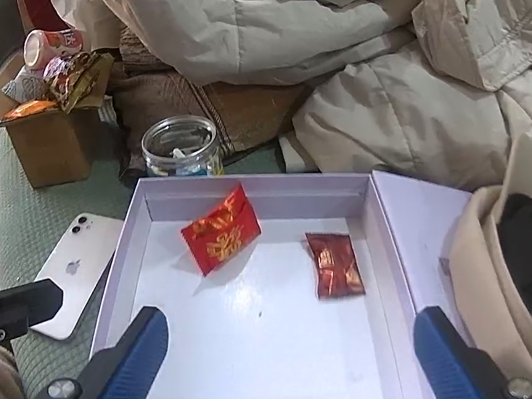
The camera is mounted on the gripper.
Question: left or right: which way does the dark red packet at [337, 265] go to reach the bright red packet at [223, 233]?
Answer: Left.

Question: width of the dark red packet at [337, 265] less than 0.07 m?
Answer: Yes.

